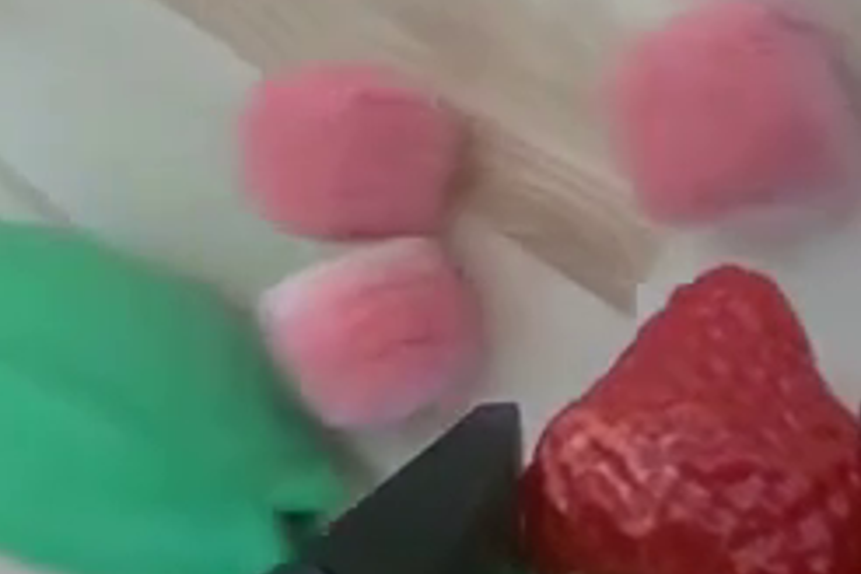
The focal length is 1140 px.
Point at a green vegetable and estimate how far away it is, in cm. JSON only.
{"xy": [47, 376], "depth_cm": 15.7}
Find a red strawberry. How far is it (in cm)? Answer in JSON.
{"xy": [708, 509], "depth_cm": 8.8}
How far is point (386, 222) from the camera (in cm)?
15.8
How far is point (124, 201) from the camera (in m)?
0.202
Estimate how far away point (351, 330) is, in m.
0.152
